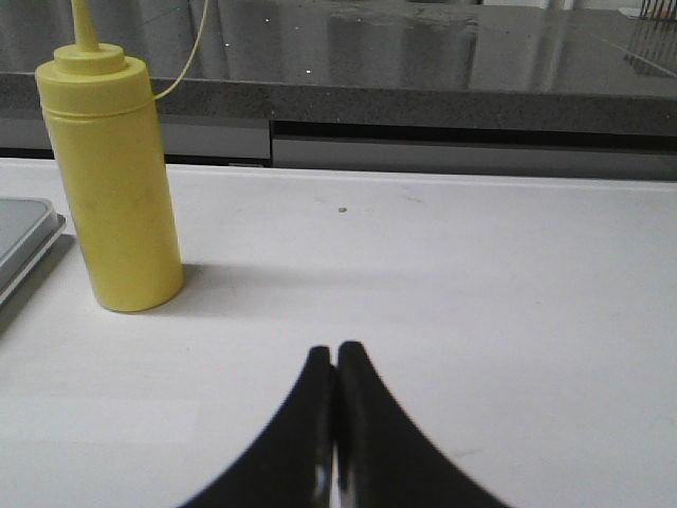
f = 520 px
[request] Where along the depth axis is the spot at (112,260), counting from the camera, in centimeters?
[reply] Roughly 34.0 cm.
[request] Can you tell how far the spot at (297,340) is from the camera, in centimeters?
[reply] 35.0 cm or so.
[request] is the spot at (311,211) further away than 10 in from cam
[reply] yes
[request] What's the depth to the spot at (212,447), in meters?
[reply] It's about 0.279 m away.
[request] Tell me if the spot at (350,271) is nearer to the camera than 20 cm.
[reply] no
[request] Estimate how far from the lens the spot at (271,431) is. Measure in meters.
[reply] 0.079 m from the camera.
